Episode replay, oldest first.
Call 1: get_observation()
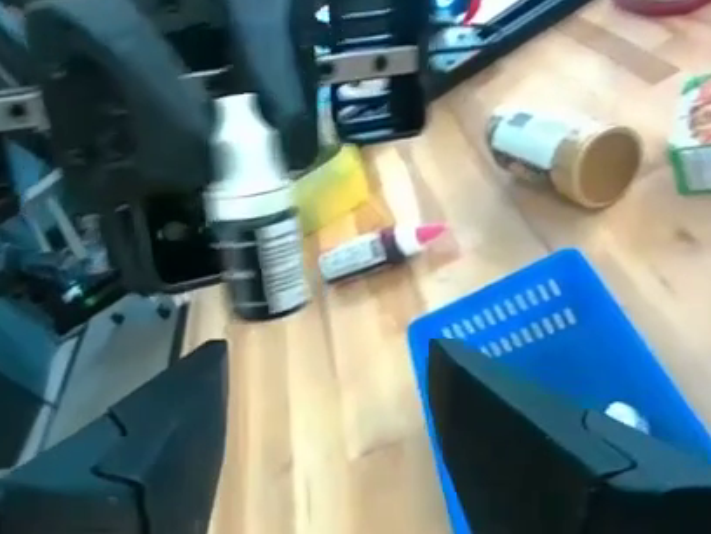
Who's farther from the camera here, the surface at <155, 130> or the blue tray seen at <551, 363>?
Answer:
The more distant is the blue tray seen at <551, 363>.
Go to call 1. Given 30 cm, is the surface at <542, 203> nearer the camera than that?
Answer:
nope
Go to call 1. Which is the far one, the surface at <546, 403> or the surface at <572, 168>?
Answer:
The surface at <572, 168> sits farther back.
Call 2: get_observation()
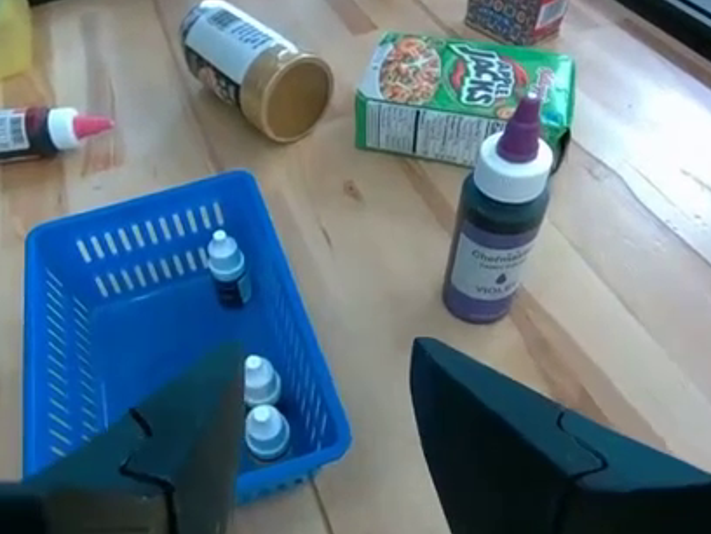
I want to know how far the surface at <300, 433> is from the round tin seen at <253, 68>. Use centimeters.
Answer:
About 22.3 cm, straight-line.
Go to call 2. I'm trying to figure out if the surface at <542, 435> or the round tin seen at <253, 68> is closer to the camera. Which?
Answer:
The surface at <542, 435> is nearer.
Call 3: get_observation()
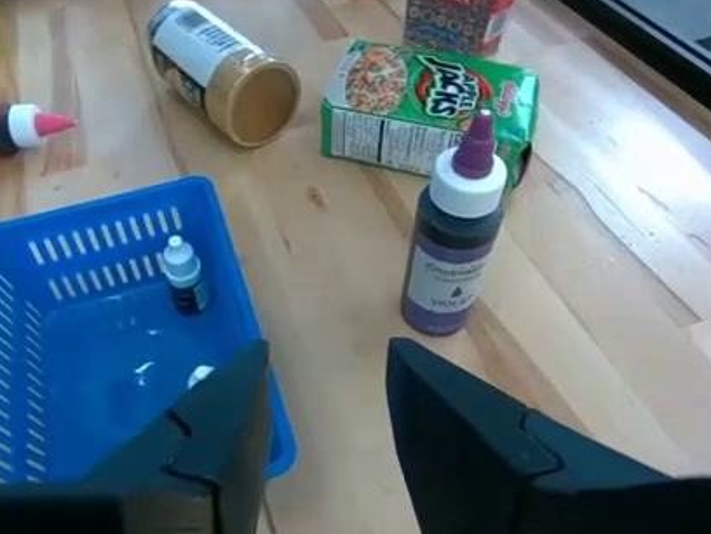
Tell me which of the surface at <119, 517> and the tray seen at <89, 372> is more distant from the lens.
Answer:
Farther: the tray seen at <89, 372>
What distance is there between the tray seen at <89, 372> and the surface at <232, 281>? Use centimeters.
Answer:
Around 9.4 cm, point to point.
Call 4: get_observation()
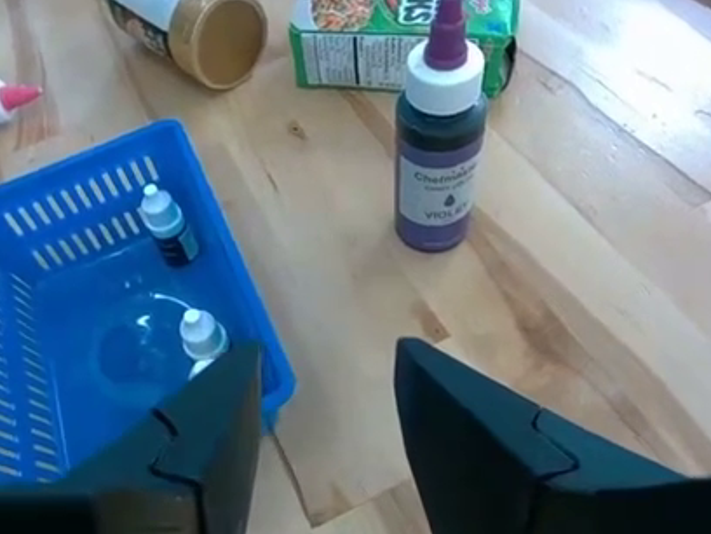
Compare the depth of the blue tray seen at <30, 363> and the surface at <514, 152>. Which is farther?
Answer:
The surface at <514, 152> is farther.
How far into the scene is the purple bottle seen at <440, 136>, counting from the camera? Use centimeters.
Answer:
It's 21.7 cm away.
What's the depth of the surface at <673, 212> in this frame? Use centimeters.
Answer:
Roughly 28.1 cm from the viewpoint.
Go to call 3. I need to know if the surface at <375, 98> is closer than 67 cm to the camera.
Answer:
yep
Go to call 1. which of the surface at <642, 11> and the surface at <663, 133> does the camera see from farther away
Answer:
My answer is the surface at <642, 11>.
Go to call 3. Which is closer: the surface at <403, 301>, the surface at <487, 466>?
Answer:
Looks like the surface at <487, 466>.
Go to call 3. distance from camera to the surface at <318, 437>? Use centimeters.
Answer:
About 25.2 cm from the camera.
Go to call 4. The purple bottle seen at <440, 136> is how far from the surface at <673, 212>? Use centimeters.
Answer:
About 13.4 cm, straight-line.
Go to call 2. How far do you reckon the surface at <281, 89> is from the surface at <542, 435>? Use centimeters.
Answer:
About 31.3 cm.
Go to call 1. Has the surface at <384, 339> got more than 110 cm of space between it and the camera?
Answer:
nope
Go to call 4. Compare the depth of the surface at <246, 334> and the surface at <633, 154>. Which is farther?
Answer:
It's the surface at <633, 154>.
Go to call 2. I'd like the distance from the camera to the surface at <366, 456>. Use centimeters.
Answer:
Somewhere near 24.8 cm.
